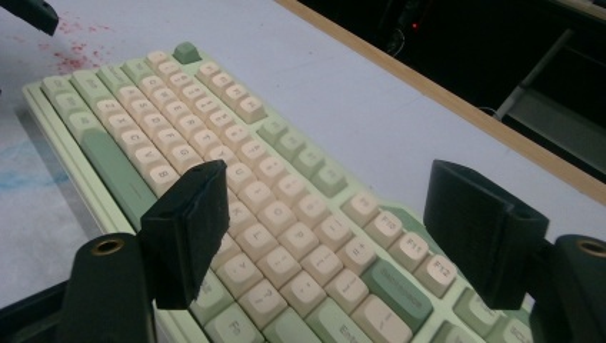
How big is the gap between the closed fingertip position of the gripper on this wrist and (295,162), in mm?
103

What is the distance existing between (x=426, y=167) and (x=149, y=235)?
277mm

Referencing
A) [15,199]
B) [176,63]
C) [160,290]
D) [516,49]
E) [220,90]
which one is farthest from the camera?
[516,49]

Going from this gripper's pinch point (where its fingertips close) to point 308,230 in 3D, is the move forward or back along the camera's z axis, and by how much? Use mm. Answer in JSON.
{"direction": "forward", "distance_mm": 65}

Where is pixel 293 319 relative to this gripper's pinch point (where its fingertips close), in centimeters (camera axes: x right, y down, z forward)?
(-1.3, 6.2, 3.1)

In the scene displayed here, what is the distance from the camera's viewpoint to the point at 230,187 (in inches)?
7.63

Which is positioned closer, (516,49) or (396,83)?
(396,83)

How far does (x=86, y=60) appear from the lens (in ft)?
0.96

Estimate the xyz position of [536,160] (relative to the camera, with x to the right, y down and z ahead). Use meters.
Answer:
(0.277, -0.013, 0.364)

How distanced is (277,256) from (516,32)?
5.318ft

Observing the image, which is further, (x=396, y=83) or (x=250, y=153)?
(x=396, y=83)

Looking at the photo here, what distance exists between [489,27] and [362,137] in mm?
1476

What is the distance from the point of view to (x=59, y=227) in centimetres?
17.8

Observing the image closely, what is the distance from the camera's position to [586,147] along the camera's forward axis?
1.29 metres

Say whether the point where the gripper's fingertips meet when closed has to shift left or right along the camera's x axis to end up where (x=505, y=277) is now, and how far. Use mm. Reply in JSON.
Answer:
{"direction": "right", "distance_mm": 38}

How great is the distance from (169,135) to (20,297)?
0.373ft

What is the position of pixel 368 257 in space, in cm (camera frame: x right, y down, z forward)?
(3.6, 4.8, 17.0)

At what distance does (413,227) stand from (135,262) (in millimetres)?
170

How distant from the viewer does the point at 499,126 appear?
421 mm

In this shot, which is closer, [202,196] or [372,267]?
[202,196]

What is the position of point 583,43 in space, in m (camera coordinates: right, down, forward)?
(1.075, -0.488, 1.181)

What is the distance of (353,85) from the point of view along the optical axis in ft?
1.24

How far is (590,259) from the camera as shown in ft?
0.20

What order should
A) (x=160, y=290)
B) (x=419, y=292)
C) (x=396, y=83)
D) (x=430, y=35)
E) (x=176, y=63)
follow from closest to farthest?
(x=160, y=290)
(x=419, y=292)
(x=176, y=63)
(x=396, y=83)
(x=430, y=35)

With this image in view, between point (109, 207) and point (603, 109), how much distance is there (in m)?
1.68

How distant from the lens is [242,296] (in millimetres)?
149

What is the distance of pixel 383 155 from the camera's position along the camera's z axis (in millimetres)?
295
